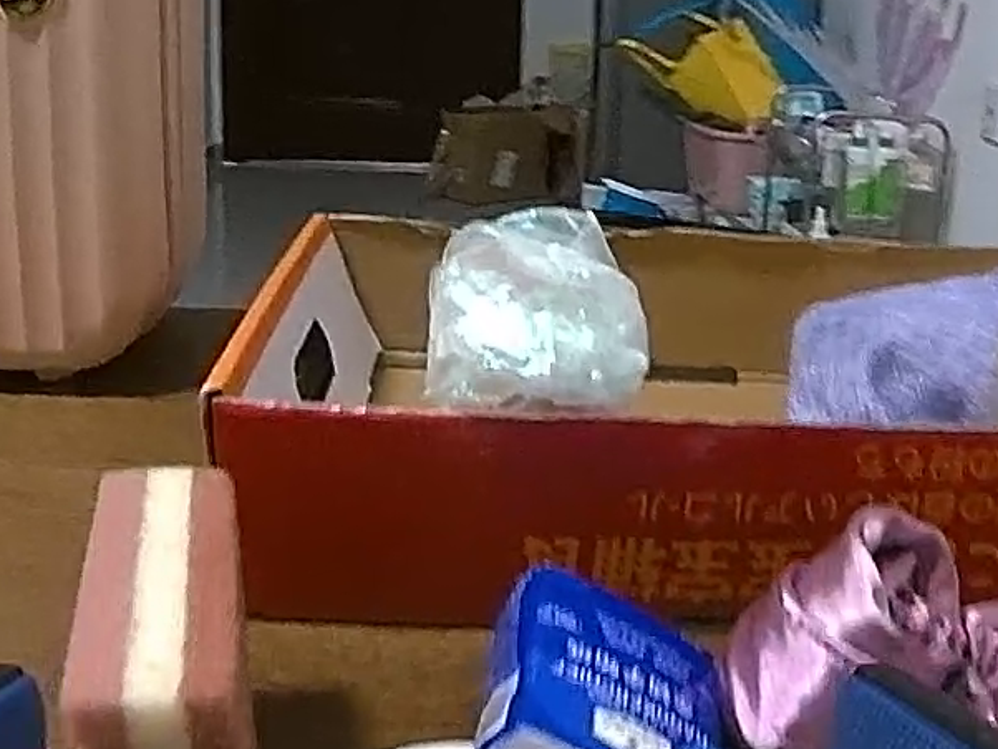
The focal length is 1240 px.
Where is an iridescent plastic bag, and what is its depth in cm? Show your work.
Location: (536, 314)
Edge pixels: (429, 306), (641, 310)
Span in the image = √((641 − 429)² + (310 − 306)²) = 212 px
Real span ≈ 5.7 cm
Depth = focal length × real span ÷ span in the image = 1240 × 5.7 ÷ 212 = 33.3 cm
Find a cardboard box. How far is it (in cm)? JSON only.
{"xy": [380, 507], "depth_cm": 34.2}
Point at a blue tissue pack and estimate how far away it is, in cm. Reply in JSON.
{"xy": [600, 731], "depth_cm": 25.2}
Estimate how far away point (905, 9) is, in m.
2.218
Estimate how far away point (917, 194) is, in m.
1.975
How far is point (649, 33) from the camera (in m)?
2.773
